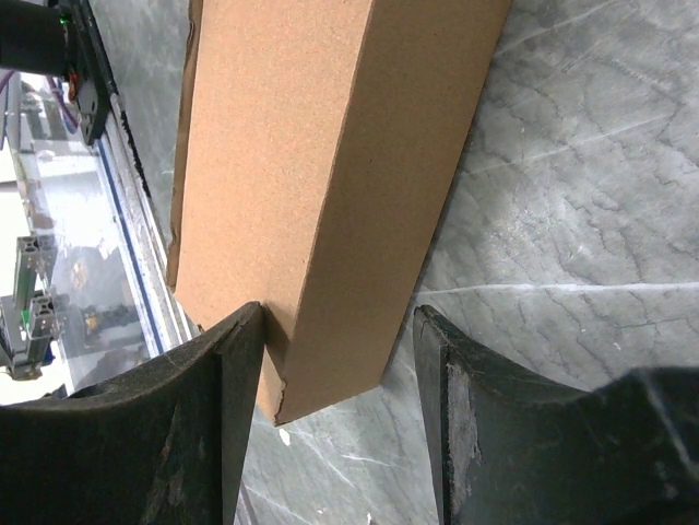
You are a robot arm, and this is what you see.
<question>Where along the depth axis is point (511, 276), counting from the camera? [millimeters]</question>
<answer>138</answer>
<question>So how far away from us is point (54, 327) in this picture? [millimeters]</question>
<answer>748</answer>
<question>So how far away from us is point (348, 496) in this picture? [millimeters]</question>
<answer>210</answer>
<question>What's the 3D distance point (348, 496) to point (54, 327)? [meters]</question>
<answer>0.756</answer>
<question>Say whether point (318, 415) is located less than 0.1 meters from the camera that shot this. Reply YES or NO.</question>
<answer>NO</answer>
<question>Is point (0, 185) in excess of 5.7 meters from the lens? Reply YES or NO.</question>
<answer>NO</answer>
